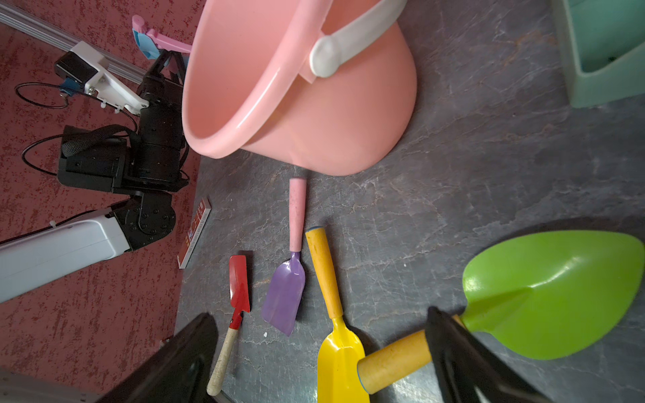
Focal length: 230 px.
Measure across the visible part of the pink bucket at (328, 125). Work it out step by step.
Actual size ≈ 24.1 cm
Edges: (184, 87), (416, 87)
Apparent size = 416 − 184 = 232 px
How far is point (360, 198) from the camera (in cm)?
28.5
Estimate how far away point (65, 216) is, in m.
0.552
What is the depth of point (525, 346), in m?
0.164
